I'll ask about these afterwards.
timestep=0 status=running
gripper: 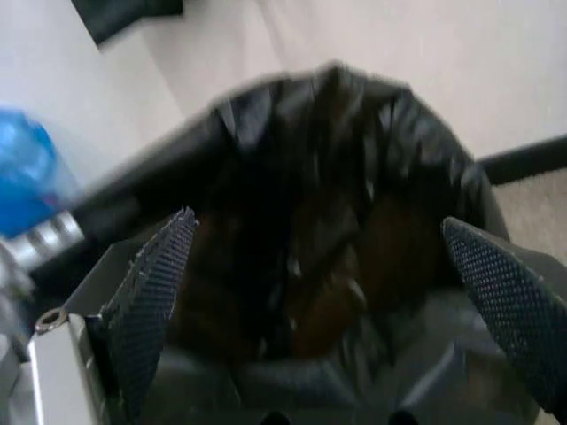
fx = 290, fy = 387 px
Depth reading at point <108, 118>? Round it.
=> 22in
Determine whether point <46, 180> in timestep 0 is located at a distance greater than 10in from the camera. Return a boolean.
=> True
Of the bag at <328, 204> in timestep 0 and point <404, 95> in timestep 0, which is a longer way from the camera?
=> The bag at <328, 204> in timestep 0
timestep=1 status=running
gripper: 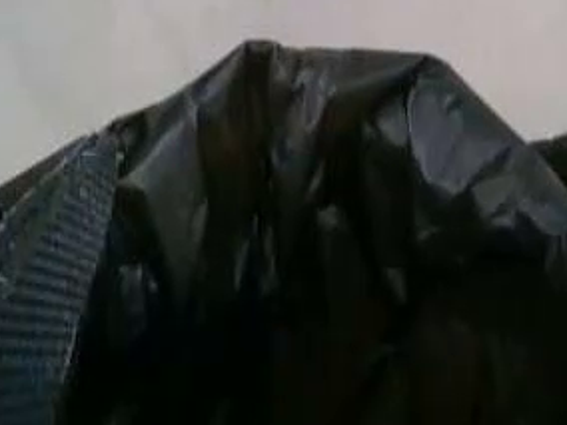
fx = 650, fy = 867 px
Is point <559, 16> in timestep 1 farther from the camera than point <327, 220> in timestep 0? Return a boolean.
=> True
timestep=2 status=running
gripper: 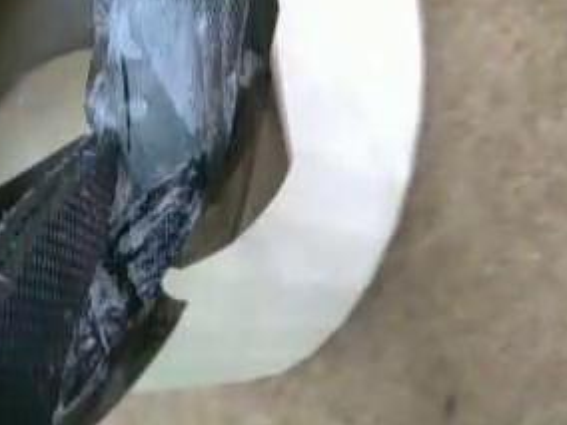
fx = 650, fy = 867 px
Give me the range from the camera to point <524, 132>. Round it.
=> 10in
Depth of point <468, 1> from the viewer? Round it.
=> 11in
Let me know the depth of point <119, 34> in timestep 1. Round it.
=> 19in
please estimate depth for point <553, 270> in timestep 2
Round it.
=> 10in
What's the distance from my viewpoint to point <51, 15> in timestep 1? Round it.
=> 19in
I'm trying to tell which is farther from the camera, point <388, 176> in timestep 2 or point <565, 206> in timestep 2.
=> Point <388, 176> in timestep 2
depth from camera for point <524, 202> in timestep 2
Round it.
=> 10in
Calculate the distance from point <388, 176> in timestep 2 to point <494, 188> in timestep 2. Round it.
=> 2in
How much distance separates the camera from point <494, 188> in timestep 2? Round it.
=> 11in
